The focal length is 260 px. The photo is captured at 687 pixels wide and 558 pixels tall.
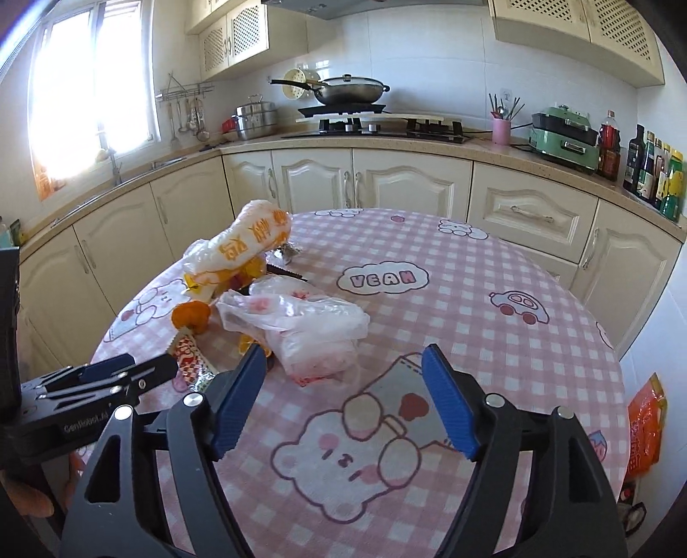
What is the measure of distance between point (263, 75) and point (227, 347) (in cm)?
195.6

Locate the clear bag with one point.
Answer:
(301,326)

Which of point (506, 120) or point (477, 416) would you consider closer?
point (477, 416)

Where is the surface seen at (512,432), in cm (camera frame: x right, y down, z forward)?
(4.7, 4.3, 5.3)

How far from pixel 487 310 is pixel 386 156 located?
69.3 centimetres

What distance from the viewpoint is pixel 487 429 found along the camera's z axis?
0.06m

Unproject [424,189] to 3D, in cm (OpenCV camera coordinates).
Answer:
(25.3, -27.8, 76.7)

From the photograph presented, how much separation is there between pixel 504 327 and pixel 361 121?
1.05 metres

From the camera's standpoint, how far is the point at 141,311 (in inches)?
10.00

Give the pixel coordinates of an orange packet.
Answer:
(644, 421)

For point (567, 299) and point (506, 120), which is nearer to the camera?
point (567, 299)

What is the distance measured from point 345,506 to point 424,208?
82.1 centimetres

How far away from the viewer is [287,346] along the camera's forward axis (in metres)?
0.15

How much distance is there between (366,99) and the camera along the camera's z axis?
3.163 ft

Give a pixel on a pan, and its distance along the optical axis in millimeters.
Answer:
(348, 90), 913 millimeters

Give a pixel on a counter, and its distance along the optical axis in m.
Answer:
[387,142], 0.743 m

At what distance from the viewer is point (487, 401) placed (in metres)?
0.07

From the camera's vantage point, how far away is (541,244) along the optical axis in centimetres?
62.4

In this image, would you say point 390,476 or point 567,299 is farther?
point 567,299

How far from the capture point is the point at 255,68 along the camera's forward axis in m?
1.33

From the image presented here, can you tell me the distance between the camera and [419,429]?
0.475 feet
